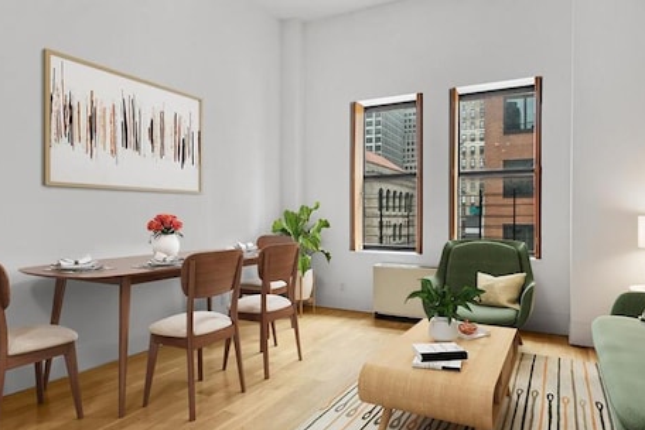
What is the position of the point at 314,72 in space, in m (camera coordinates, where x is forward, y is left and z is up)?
(5.22, 0.07, 1.78)

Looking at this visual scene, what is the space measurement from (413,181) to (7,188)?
359 centimetres

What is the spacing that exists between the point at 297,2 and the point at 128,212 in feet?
9.89

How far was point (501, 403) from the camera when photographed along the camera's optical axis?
221cm

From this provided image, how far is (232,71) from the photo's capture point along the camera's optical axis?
457cm

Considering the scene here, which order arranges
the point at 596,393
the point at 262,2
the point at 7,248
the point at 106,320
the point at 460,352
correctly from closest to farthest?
the point at 460,352 → the point at 596,393 → the point at 7,248 → the point at 106,320 → the point at 262,2

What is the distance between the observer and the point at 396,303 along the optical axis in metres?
4.34

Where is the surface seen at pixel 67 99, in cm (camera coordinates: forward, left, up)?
(314, 178, 81)

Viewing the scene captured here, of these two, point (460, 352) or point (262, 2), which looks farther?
point (262, 2)

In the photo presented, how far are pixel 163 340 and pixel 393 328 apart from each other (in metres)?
2.32

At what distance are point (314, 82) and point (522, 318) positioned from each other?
3706 mm

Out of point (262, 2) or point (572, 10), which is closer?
point (572, 10)

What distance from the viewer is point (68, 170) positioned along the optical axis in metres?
3.15

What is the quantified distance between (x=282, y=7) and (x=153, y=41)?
181 cm

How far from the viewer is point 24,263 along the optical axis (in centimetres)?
292

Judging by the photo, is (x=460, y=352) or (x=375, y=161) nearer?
(x=460, y=352)

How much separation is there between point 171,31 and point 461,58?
284 cm

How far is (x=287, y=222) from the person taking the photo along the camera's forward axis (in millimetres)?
4852

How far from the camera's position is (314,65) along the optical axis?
5.22 m

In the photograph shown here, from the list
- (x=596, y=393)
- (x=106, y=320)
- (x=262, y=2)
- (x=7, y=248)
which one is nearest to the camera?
(x=596, y=393)

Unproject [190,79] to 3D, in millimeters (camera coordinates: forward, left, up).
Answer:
(4075, 1222, 1275)

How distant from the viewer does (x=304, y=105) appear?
5.29 metres

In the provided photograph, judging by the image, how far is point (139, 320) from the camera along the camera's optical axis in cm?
362
